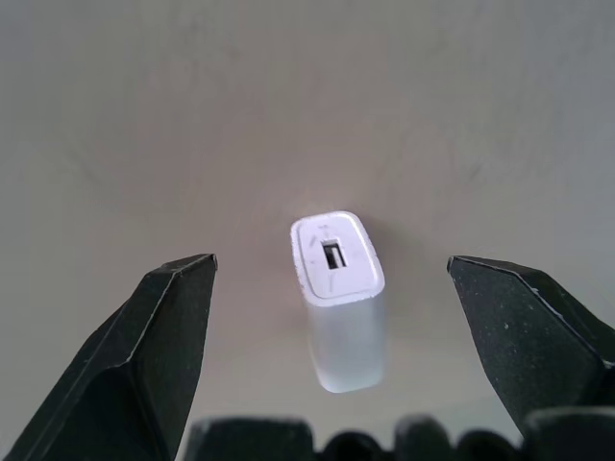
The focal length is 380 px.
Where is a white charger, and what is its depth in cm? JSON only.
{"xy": [340, 276], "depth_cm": 10.2}
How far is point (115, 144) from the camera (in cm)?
10.0
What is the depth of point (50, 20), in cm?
8.1
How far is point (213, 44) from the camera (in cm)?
8.9
